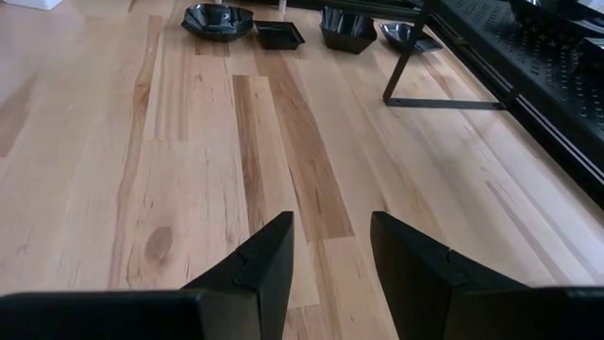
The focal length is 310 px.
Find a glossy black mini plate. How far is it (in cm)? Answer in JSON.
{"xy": [279, 37], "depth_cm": 44.0}
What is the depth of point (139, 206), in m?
0.240
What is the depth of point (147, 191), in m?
0.250
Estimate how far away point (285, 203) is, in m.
0.272
